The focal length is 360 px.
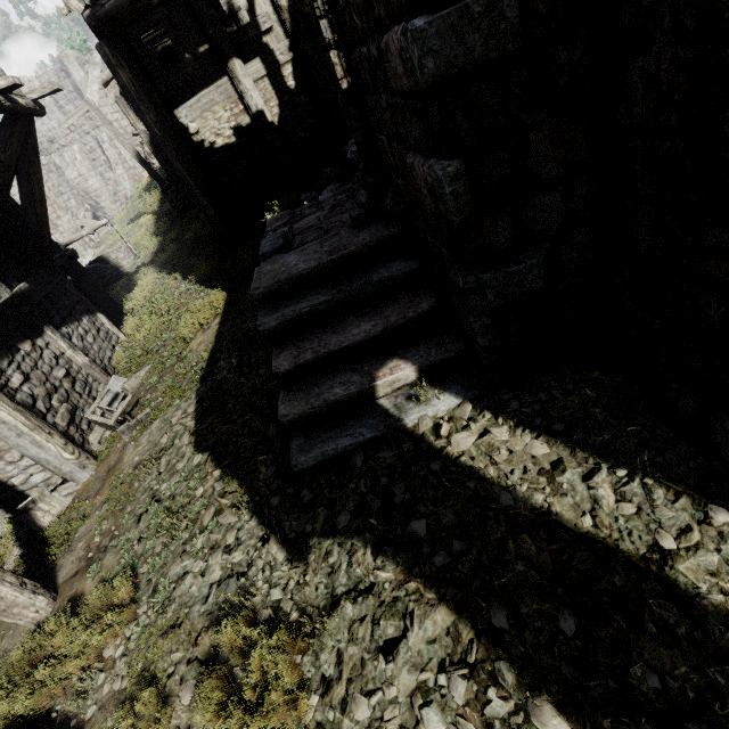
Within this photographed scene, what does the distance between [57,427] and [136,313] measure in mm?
5260

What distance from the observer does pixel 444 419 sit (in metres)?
3.90

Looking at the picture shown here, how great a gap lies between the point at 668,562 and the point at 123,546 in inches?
229

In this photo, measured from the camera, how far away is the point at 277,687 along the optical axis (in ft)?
9.00

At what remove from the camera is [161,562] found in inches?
170

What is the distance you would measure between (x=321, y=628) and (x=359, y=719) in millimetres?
645

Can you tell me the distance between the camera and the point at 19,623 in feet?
14.4

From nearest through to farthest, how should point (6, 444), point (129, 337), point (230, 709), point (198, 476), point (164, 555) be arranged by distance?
point (230, 709), point (164, 555), point (198, 476), point (6, 444), point (129, 337)

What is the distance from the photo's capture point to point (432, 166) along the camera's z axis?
103 inches

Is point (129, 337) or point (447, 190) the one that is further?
point (129, 337)

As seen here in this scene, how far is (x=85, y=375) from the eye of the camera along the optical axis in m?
7.75

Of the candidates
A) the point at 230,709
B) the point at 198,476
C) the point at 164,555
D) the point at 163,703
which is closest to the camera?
the point at 230,709

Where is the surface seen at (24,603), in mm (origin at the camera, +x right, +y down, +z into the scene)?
(-4088, 2869, 4383)

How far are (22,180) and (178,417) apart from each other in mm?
6410

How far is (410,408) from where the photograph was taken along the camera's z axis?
163 inches

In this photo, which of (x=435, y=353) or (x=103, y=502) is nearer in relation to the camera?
(x=435, y=353)

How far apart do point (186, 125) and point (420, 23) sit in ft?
38.7

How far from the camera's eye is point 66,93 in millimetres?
32000

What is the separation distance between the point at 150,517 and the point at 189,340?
4.14 meters

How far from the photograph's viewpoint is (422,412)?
4.02 metres

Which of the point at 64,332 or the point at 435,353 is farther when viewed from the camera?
the point at 64,332

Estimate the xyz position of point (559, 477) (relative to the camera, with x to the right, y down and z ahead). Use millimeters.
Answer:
(1647, 955, 3072)

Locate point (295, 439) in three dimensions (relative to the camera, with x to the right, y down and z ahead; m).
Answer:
(-0.85, 0.92, 4.48)
